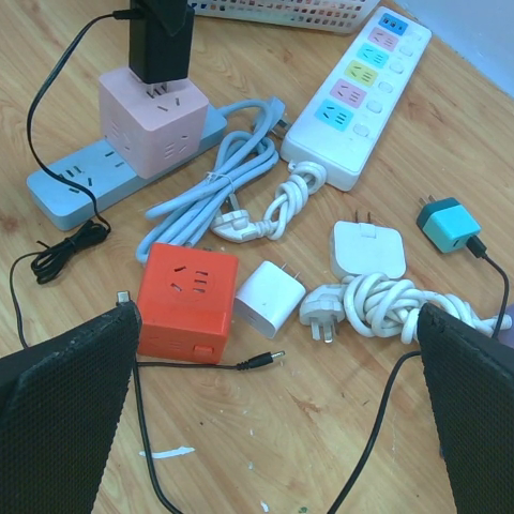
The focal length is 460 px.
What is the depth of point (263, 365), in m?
0.342
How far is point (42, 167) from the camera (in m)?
0.345
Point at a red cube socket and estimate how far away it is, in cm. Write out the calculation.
Location: (186, 300)
Edges: (178, 359), (192, 249)
Size in the image = √((192 - 178)² + (359 - 249)²) = 111 px
Actual size ≈ 7.6 cm
Distance from the camera = focal length · actual size / size in the image = 460 · 7.6 / 111 = 31.5 cm
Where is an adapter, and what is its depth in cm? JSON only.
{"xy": [160, 38], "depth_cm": 30.2}
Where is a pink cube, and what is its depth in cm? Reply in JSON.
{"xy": [157, 123], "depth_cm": 32.7}
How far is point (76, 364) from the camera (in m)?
0.106
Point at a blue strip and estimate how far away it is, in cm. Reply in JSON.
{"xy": [62, 205], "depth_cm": 34.0}
